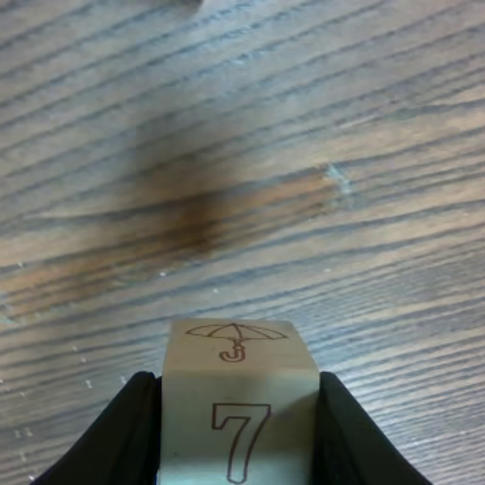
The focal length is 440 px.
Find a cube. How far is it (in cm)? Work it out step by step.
Location: (239, 369)
Opposite edges: (161, 401), (316, 405)
Span in the image = sqrt((316 - 161)^2 + (405 - 401)^2) = 155 px
Physical span ≈ 2.9 cm
Depth = focal length * physical span / span in the image = 440 * 2.9 / 155 = 8.2 cm
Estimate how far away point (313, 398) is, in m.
0.082
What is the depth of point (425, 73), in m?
0.144
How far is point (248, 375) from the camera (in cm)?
8.1
